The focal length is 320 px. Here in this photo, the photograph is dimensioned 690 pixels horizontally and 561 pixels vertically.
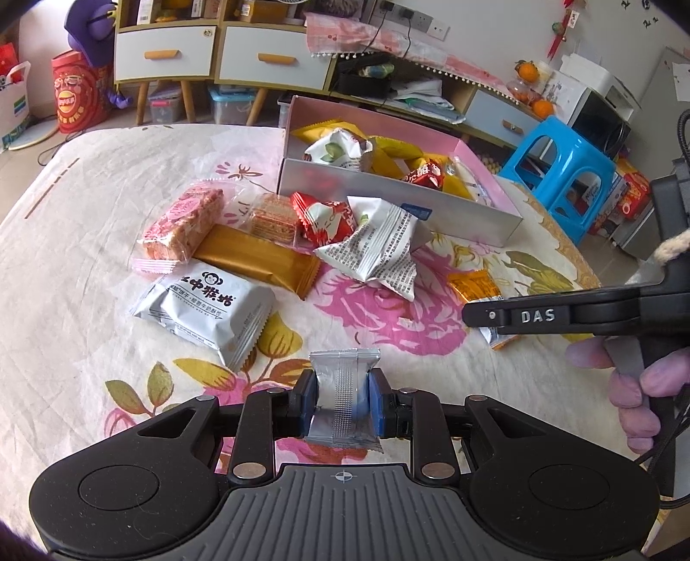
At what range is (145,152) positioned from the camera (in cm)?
28.3

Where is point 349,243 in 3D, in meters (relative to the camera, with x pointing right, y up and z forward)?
(0.003, 0.037, 0.214)

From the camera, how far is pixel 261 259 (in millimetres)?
219

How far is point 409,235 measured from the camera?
0.220 metres

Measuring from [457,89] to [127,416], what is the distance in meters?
1.393

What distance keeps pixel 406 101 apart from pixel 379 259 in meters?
1.065

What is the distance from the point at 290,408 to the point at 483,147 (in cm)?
160.7

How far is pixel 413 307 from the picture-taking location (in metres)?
0.234

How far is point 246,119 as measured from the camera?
1.025 m

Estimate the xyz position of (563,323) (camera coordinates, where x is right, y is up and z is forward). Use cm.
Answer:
(10.6, -1.2, 13.0)

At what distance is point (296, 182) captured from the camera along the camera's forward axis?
0.830 feet

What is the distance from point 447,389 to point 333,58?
1.075 meters

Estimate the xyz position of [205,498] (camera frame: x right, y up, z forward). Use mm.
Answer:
(-27, -38, 48)

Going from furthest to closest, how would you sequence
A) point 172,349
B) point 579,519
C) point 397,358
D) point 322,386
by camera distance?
point 397,358 → point 172,349 → point 322,386 → point 579,519

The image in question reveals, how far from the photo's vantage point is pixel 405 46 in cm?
84.8

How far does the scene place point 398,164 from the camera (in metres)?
0.338

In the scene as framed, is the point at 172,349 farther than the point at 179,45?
No

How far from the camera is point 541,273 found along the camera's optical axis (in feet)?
1.084

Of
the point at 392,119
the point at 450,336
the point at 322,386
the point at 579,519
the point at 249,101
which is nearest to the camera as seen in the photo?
the point at 579,519

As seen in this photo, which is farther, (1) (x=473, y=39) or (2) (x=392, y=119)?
(1) (x=473, y=39)

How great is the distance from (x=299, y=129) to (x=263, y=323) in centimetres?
22.6

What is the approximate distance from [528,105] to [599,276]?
871 millimetres
